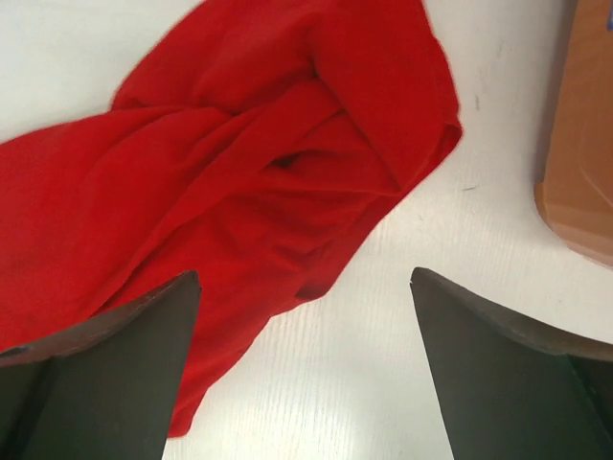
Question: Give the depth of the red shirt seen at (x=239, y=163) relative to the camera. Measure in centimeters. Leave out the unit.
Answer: 28.0

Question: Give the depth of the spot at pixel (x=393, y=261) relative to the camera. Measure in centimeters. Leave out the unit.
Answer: 32.3

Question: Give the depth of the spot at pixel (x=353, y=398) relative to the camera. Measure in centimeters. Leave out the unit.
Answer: 34.4

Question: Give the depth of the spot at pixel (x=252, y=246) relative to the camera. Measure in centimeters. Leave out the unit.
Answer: 30.0

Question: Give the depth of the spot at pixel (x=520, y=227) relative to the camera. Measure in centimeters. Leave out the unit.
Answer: 32.0

